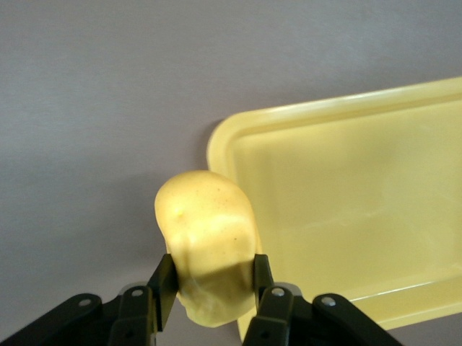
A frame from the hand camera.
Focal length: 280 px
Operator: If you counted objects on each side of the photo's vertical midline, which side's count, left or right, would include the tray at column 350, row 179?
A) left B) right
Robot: B)
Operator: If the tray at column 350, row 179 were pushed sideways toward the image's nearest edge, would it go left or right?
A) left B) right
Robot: B)
